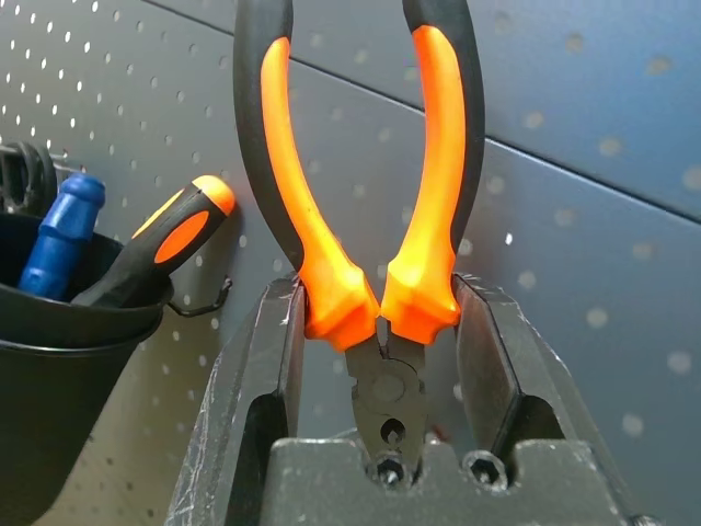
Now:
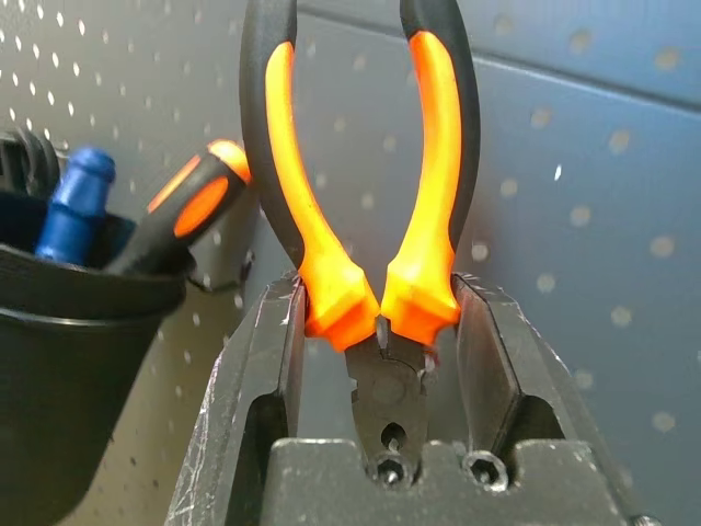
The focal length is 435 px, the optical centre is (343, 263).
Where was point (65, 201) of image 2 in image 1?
[54, 224]
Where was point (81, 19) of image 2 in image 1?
[88, 40]
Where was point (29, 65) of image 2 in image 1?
[35, 74]
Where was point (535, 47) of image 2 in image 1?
[494, 118]
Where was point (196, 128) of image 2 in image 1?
[186, 155]
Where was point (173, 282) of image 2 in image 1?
[148, 309]
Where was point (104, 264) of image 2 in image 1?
[87, 286]
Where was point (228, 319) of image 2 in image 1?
[206, 339]
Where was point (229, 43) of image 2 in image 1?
[220, 79]
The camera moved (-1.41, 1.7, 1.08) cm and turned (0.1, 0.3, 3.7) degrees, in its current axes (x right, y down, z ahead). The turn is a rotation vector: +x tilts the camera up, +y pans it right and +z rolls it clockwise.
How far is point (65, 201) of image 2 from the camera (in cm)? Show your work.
Match in image 1: (54, 224)
Lens distortion: small
With the camera's turn undone = (54, 224) rotated by (-0.1, -0.3, -3.7) degrees = (49, 243)
Parallax in y = 243 − 201 = 42 px
Pixels from centre = 243 − 263 = -20 px
Depth = (focal length × move down − pixels from centre × move ahead) ÷ parallax = (435 × 1.7 − (-20) × 1.08) ÷ 42 = (739.5 − (-21.6)) ÷ 42 = 761.1 ÷ 42 = 18.1 cm
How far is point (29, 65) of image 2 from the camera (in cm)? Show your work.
Match in image 1: (35, 74)
Lens distortion: small
With the camera's turn undone = (35, 74) rotated by (-0.1, -0.3, -3.7) degrees = (20, 95)
Parallax in y = 95 − 65 = 30 px
Pixels from centre = 95 − 263 = -168 px
Depth = (focal length × move down − pixels from centre × move ahead) ÷ parallax = (435 × 1.7 − (-168) × 1.08) ÷ 30 = (739.5 − (-181.44)) ÷ 30 = 920.94 ÷ 30 = 30.7 cm
